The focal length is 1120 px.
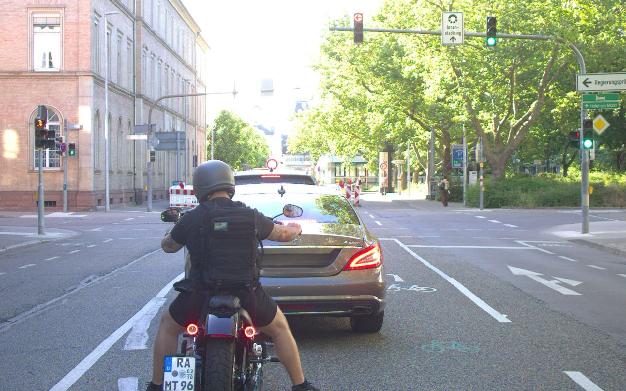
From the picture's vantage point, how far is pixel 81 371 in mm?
8799

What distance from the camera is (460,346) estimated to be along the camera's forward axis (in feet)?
33.1

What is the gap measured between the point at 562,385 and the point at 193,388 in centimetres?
317

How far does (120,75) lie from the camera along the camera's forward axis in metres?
53.8

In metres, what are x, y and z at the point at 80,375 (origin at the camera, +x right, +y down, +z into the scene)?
(-1.80, 1.43, 8.73)

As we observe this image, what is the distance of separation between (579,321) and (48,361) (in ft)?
18.7

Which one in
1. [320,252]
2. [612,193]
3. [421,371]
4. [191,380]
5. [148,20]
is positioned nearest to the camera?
[191,380]

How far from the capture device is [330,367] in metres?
8.99

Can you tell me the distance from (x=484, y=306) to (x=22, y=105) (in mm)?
38266

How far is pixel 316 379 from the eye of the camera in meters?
8.41

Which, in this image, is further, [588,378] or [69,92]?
[69,92]

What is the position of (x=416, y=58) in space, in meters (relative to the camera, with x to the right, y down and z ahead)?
(5.71, -7.12, 60.29)

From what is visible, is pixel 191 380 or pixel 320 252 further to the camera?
pixel 320 252

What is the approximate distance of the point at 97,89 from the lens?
158 ft

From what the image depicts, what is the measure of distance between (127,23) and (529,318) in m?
45.9

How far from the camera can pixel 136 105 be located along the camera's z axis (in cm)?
5789

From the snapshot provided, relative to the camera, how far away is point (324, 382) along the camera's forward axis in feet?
27.1

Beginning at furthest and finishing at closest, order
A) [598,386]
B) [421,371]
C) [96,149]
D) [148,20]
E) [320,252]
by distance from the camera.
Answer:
[148,20]
[96,149]
[320,252]
[421,371]
[598,386]

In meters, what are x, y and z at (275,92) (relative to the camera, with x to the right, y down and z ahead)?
(-1.62, -4.57, 52.00)

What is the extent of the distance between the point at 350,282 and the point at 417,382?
61.5 inches

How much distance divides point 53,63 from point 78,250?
1049 inches

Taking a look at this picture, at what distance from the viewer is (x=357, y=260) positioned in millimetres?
9743

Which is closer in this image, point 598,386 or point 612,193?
point 598,386
